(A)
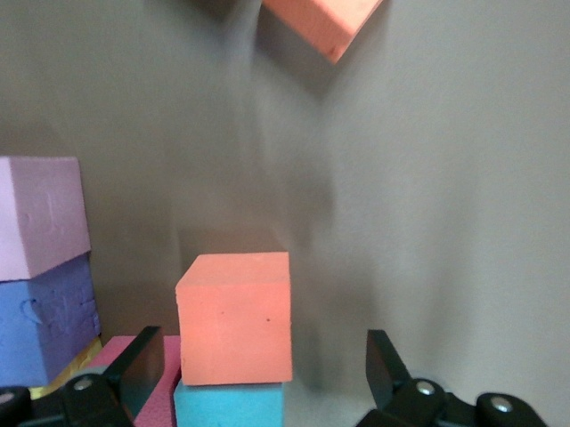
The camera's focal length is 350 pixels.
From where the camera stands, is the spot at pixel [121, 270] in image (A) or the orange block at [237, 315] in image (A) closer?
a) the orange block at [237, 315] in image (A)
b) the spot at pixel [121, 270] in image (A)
a)
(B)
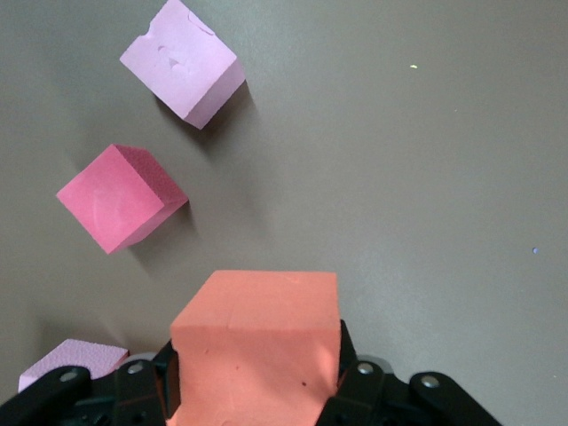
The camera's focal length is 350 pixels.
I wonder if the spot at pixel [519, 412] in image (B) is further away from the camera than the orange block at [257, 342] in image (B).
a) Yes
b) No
a)
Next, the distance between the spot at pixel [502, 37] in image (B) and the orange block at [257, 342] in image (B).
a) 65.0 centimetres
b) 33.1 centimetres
b)
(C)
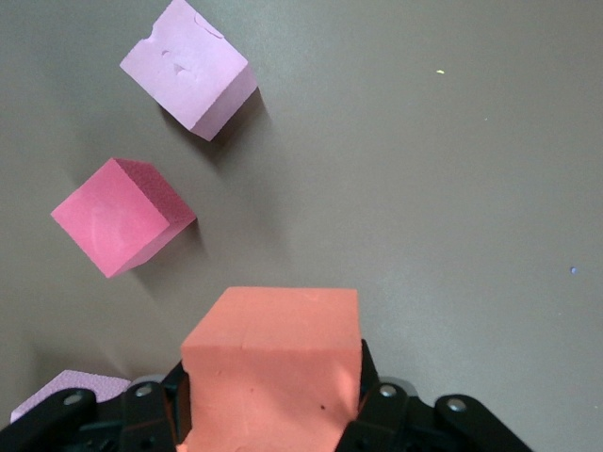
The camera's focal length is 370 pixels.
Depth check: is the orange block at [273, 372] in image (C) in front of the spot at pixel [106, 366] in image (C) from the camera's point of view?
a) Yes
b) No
a)
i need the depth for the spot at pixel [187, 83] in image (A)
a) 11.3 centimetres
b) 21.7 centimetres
b)
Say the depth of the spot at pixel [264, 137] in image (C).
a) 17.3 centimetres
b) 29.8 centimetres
b)
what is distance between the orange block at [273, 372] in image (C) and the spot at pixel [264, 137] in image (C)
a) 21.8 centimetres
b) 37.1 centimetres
a)
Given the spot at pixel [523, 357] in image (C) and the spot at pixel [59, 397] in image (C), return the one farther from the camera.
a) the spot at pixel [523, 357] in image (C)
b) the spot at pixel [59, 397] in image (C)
a)
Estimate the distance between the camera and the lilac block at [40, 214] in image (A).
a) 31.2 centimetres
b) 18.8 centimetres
b)
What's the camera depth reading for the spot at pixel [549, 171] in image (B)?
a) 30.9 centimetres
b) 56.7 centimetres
a)
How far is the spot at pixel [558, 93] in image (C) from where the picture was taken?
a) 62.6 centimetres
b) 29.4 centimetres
b)
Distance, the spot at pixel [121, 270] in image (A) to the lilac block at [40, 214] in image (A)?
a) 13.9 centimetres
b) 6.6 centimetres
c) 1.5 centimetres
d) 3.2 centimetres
b)
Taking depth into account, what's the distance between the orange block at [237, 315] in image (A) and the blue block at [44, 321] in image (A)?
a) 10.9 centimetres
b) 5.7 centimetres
a)
